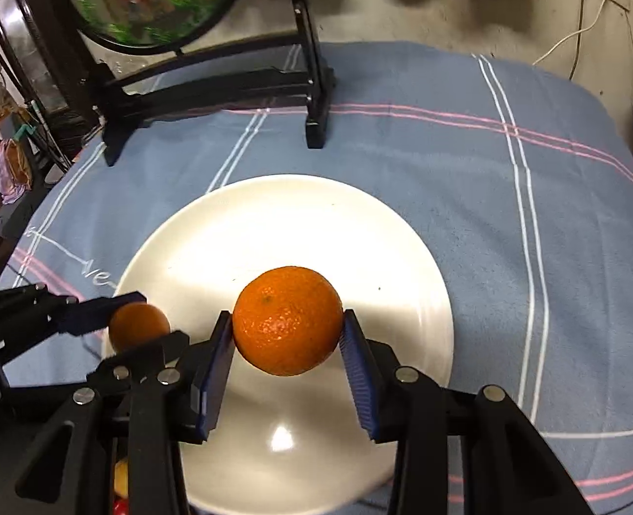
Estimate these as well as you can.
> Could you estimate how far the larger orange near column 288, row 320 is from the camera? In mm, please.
Close to 100 millimeters.
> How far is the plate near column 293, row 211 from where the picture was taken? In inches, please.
Its depth is about 9.7 inches.
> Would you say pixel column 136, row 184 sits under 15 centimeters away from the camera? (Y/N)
N
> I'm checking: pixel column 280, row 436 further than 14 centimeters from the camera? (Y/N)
Y
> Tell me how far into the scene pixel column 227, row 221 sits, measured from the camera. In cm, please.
It's about 25.1 centimeters away.
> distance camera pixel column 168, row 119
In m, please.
Its depth is about 0.400 meters.
